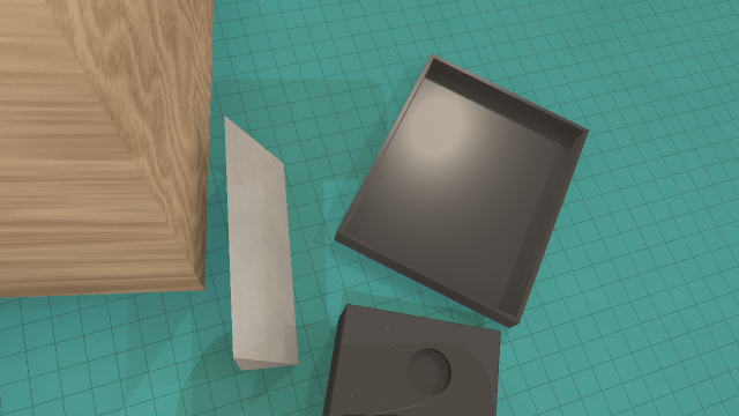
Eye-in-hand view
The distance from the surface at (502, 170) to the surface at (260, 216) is 132mm.
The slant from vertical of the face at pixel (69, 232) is 0°.
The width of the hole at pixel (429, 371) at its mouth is 18mm.
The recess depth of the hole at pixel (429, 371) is 5mm.
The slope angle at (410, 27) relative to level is 0°.
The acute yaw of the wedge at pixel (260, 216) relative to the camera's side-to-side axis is 83°.
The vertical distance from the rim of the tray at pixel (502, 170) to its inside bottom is 11mm.
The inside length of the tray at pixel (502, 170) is 112mm.
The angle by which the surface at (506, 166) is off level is 0°.
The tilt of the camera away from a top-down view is 22°.
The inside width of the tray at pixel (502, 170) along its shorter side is 90mm.
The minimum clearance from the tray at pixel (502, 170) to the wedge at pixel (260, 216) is 22mm.
